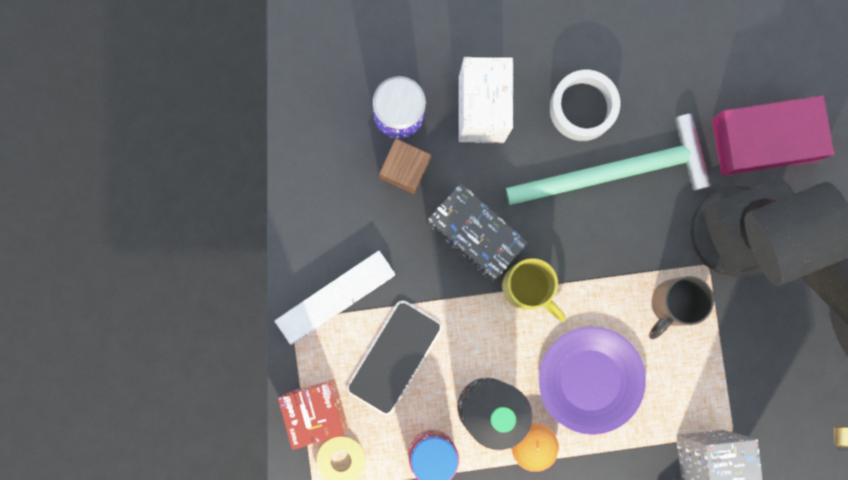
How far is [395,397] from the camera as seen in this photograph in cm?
208.4

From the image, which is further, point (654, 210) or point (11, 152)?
point (11, 152)

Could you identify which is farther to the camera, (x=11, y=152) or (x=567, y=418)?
(x=11, y=152)

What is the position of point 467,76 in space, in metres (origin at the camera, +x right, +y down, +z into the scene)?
(0.060, -0.226, 1.973)

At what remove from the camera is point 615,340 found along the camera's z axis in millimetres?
2089

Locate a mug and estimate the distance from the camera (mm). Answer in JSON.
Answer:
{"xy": [680, 303], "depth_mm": 2107}

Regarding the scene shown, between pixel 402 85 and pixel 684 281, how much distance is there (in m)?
0.502

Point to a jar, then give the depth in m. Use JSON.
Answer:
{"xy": [433, 456], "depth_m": 1.966}

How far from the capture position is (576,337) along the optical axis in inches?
82.23

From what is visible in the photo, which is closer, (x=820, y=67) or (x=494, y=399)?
(x=494, y=399)

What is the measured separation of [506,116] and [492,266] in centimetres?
21.8

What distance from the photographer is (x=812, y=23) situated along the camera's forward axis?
2.146 metres

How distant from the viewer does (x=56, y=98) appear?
2.871 m

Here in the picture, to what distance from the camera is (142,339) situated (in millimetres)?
2843

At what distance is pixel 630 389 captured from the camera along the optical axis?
6.855 ft

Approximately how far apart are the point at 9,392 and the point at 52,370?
3.72 inches

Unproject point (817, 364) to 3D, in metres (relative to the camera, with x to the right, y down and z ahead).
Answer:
(0.582, 0.184, 2.112)

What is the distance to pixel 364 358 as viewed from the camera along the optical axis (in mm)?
2088

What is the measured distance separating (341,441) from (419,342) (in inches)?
7.18
